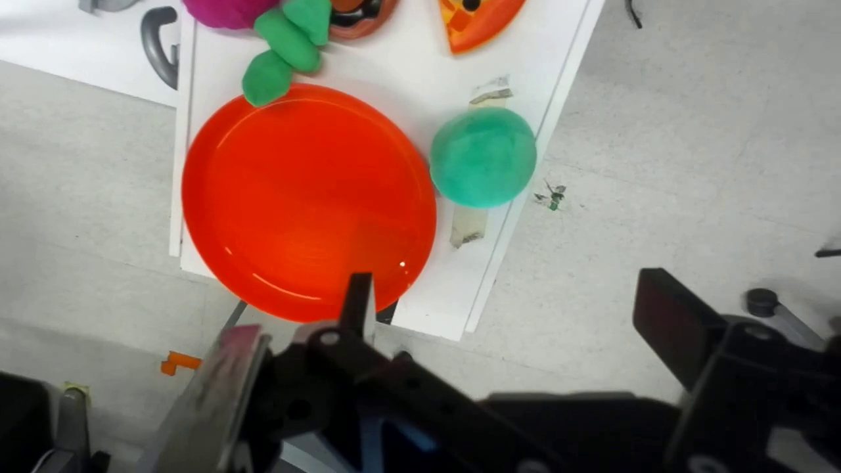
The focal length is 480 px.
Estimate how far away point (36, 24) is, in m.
0.71
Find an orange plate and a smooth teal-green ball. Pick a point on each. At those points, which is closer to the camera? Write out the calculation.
Orange plate: at (307, 194), depth ≈ 35.9 cm
Smooth teal-green ball: at (483, 155), depth ≈ 28.3 cm
Depths: 28.3 < 35.9
Closer to the camera: smooth teal-green ball
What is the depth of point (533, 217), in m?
1.25
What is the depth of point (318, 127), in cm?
33.7
